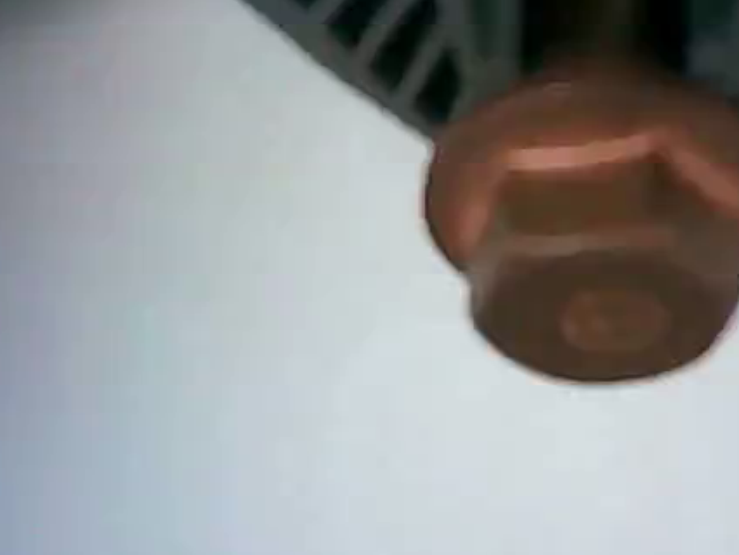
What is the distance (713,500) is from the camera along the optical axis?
223 millimetres

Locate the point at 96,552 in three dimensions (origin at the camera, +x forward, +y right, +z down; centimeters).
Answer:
(23.5, -8.2, 8.3)

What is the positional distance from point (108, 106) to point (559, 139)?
22.2cm

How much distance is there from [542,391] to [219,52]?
0.481ft

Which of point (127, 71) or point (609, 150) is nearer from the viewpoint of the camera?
point (609, 150)

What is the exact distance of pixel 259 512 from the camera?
234 millimetres

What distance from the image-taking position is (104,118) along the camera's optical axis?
0.840ft

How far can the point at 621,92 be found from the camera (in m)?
0.062

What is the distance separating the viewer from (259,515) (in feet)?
0.767

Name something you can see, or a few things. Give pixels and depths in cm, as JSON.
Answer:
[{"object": "copper hex-head bolt", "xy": [606, 224], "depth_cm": 5.9}]

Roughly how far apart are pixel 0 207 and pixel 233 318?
0.081 meters

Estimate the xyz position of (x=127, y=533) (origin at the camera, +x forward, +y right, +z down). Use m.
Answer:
(0.236, -0.073, 0.077)

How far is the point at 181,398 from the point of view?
0.241 meters

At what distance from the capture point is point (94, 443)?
24.1 centimetres

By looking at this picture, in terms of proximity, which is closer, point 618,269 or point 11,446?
point 618,269

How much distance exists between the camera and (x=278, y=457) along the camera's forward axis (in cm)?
23.6

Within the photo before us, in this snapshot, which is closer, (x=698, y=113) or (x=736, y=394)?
(x=698, y=113)

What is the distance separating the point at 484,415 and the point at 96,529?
122 mm
